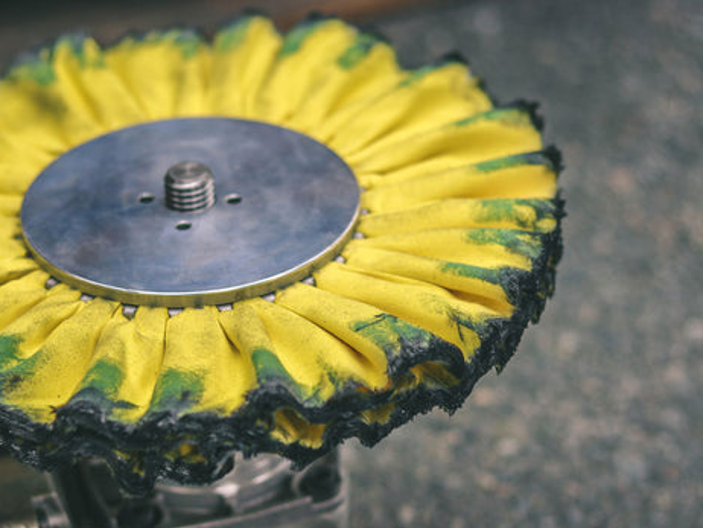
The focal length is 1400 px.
wondering how long the metal flange disc is
Round it. Tell me briefly. I'd say 10 cm.
What distance separates the polishing wheel at pixel <192, 247> from the metal flange disc at pixel <189, 212>? Round it. Tell me briefly. It's about 2 cm.
How far back from the lens is the polishing wheel at pixel <192, 247>? Round it. Tell me briefly. 40 cm, roughly.
